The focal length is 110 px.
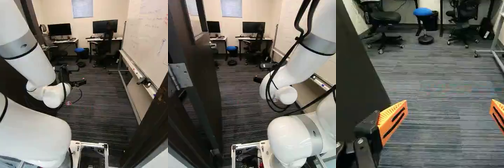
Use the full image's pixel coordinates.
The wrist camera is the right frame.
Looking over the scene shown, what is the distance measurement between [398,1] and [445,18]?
1.162 m

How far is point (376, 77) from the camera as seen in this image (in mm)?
960

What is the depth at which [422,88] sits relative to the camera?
1.369 meters

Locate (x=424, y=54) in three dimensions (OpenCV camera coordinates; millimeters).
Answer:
(89, -520, 1935)

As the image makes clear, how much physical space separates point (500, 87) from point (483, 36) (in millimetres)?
1504

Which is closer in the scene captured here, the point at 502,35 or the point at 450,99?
the point at 450,99

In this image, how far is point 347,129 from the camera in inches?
24.88

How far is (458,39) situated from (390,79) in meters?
1.566

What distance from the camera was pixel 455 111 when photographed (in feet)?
3.545

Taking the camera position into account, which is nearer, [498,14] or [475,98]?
[475,98]

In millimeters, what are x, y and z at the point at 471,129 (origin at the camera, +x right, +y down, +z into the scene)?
(448, 404, 929)

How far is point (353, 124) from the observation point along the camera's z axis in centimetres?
68.6

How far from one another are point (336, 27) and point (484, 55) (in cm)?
183.7

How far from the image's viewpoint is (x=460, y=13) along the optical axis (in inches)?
65.17

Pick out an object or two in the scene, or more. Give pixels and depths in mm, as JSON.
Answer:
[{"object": "blue stool", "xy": [423, 11], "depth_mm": 1810}, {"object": "black chair", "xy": [467, 2], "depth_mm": 1511}]

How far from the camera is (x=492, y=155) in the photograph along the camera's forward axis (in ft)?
2.525

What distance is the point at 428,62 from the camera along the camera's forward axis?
174.6cm

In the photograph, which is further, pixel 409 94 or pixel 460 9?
pixel 460 9
